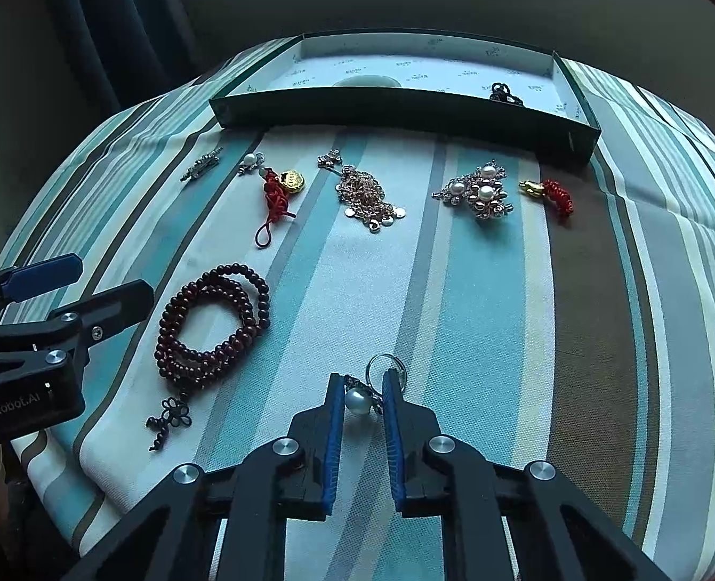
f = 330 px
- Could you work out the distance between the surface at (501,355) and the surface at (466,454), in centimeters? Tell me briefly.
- 7.6 centimetres or so.
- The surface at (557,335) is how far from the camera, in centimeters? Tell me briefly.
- Estimated at 13.5 centimetres.
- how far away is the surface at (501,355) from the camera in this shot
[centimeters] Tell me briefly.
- Roughly 13.5 centimetres from the viewpoint.
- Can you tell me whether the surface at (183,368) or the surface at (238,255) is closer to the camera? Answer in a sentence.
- It's the surface at (183,368).
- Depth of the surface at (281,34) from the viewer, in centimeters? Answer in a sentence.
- I'd estimate 69.5 centimetres.
